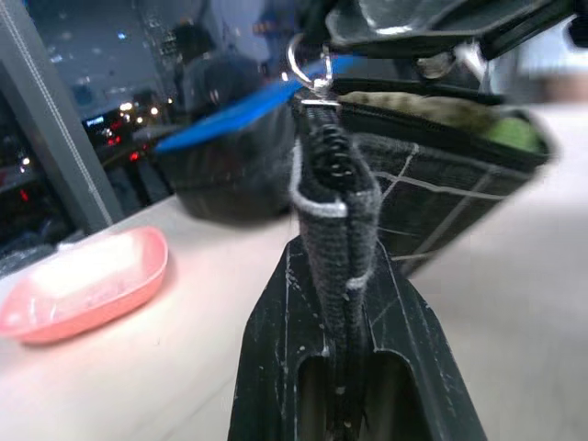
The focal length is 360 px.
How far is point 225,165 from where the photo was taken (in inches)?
16.21

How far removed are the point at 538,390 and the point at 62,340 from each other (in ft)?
1.176

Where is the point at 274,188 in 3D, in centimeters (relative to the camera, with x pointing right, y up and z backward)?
(-2.2, 4.0, -41.2)

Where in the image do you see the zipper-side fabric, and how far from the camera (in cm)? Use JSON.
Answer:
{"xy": [336, 231], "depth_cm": 5.4}

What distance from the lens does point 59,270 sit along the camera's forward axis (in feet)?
1.275

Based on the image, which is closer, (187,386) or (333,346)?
(333,346)

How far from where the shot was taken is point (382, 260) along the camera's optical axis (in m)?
0.073

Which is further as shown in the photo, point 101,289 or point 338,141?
point 101,289

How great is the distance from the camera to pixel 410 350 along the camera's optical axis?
2.23 inches

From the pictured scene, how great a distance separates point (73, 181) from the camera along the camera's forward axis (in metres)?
0.869

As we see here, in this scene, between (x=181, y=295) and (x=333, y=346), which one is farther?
(x=181, y=295)

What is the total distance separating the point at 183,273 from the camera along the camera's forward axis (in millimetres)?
373

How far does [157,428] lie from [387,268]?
20.7 centimetres

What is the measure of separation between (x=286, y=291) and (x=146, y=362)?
0.246 m

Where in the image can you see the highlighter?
(511, 134)

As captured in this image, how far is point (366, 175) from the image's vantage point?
0.057 metres

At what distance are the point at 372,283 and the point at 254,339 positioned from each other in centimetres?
2.4

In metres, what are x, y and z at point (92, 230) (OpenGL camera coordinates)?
(-0.508, -0.016, -0.908)

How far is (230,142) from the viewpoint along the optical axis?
389 mm
